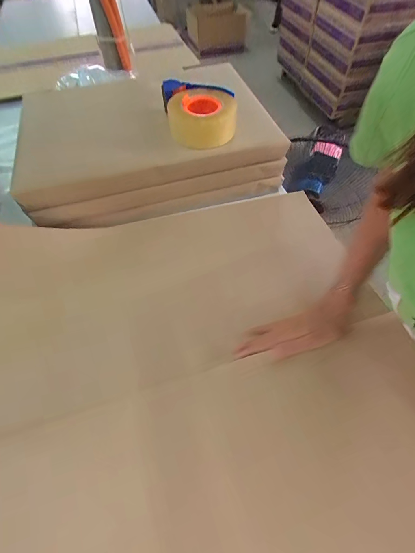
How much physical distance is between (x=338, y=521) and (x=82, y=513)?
330mm

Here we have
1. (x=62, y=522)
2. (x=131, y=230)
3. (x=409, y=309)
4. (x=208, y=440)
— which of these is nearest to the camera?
(x=409, y=309)

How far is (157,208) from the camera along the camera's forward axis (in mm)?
618

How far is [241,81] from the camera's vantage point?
0.664 metres

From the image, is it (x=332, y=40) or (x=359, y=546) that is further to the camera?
(x=332, y=40)

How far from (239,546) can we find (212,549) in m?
0.035

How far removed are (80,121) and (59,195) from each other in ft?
1.183

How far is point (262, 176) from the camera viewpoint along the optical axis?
618mm

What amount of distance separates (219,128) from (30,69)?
1.123 meters

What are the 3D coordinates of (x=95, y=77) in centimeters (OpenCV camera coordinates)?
(-27.9, -49.6, 75.1)

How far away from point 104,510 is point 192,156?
0.564 m

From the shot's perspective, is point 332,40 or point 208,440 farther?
point 332,40

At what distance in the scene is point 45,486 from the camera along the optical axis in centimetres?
40.3

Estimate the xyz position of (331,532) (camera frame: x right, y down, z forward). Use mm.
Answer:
(152, 314, 368)

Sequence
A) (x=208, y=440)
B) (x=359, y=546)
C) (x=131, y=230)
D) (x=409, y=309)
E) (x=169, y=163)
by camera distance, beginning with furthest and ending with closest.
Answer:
(x=131, y=230)
(x=169, y=163)
(x=208, y=440)
(x=359, y=546)
(x=409, y=309)

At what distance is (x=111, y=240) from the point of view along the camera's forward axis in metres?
0.603

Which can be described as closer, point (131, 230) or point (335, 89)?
point (131, 230)

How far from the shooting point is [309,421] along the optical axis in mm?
461

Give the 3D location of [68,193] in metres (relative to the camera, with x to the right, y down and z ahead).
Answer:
(-0.242, -0.144, 0.525)

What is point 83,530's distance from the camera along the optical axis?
38.8 centimetres

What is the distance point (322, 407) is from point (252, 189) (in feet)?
1.422

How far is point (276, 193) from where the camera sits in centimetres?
66.2

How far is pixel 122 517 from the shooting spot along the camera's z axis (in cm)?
40.5
